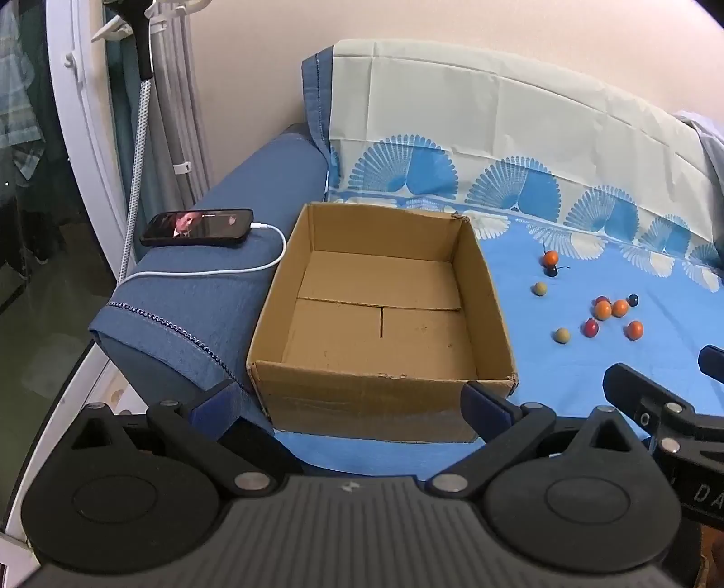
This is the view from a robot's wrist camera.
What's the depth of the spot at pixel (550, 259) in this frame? 65.0 centimetres
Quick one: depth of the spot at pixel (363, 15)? 66.9 centimetres
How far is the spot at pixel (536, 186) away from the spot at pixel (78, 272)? 153.5 centimetres
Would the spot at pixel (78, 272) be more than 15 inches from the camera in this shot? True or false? true
